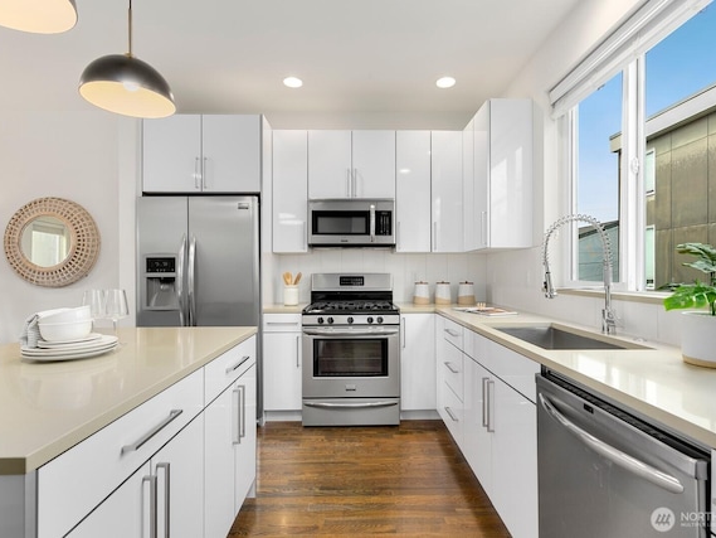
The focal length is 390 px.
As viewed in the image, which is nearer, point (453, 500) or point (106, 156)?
point (453, 500)

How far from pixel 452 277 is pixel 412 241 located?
63 cm

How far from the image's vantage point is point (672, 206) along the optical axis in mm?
1696

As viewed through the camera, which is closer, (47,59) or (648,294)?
(648,294)

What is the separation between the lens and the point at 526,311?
2.78 meters

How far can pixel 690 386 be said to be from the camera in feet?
3.05

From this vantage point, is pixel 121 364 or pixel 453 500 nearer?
pixel 121 364

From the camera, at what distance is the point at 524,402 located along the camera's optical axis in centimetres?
145

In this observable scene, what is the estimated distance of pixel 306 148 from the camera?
333 centimetres

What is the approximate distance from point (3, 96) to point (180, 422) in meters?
4.02

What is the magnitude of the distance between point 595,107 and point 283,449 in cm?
293

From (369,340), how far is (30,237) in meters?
3.42

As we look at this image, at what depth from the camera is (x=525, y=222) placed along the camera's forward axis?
2.68m

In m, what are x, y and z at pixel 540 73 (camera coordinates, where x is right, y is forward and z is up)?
(1.26, 2.63, 1.34)

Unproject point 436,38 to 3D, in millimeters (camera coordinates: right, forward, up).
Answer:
(512, 2518, 1508)

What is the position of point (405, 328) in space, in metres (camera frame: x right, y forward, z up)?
(0.38, 3.09, -0.47)

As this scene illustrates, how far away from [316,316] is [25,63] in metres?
2.89

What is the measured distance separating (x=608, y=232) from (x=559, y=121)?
0.86m

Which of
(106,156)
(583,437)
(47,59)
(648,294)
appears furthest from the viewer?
(106,156)

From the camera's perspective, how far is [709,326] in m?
1.08

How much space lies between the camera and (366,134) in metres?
3.34

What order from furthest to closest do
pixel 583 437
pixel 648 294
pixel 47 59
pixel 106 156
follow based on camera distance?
pixel 106 156
pixel 47 59
pixel 648 294
pixel 583 437

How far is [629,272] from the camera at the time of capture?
1.91 metres
